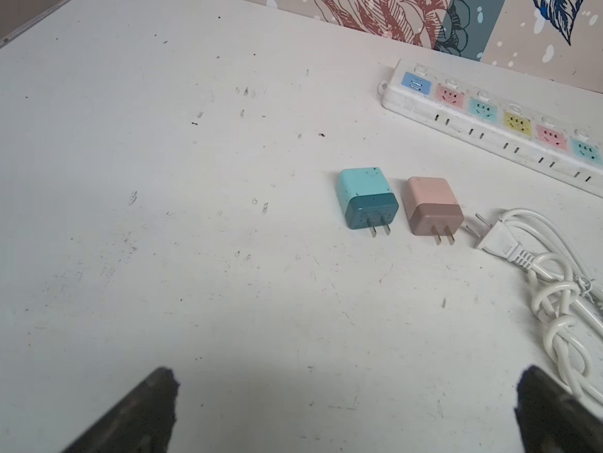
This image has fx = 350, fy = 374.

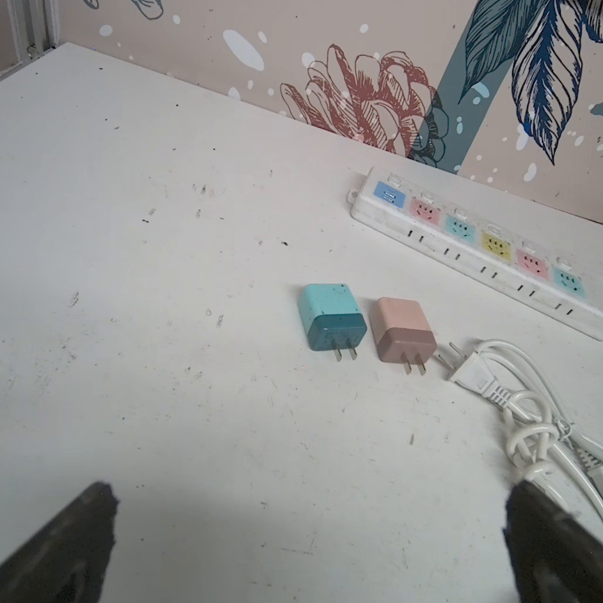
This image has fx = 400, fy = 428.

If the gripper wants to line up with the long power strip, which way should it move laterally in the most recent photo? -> right
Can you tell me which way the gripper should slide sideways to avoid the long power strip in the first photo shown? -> left
